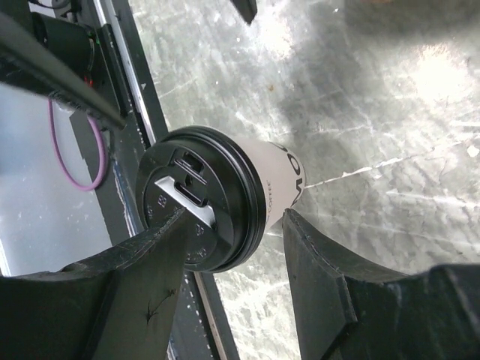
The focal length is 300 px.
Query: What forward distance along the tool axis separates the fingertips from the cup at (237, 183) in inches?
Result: 0.5 inches.
